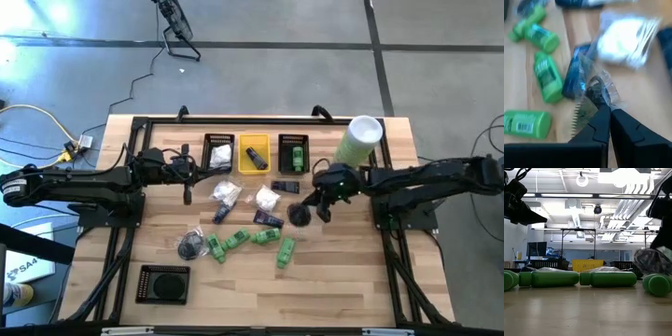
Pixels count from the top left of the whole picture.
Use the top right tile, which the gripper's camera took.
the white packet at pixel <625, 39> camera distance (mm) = 199
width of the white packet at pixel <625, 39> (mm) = 69
